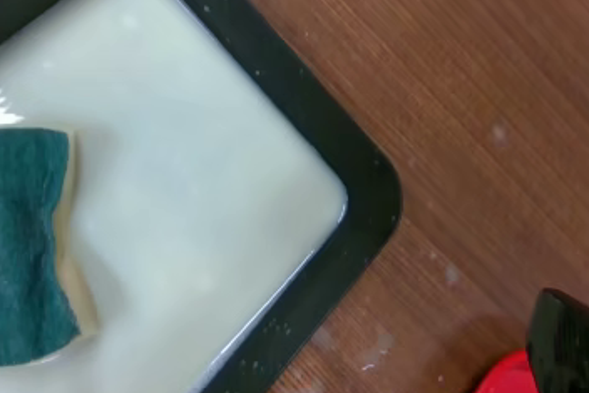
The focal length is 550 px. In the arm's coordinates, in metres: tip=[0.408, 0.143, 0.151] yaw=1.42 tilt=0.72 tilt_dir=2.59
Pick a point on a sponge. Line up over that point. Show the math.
Sponge: pixel (7, 168)
Where the gripper would land: (139, 268)
Gap right in the image ≈ -0.055 m
Gap up in the image ≈ 0.039 m
Image right, in the arm's axes = (cos(yaw), sin(yaw)) = (cos(1.42), sin(1.42)) = (0.150, 0.989)
Image up, in the arm's axes = (-sin(yaw), cos(yaw)) = (-0.989, 0.150)
Move = gap right × image right + gap up × image up = -0.055 × (0.150, 0.989) + 0.039 × (-0.989, 0.150) = (-0.047, -0.049) m
New position = tip + move = (0.408, 0.143) + (-0.047, -0.049) = (0.361, 0.094) m
Length of the move = √((-0.047)² + (-0.049)²) = 0.068 m
Lined up before the move (within 0.02 m)? 0.068 ≥ 0.02, so no
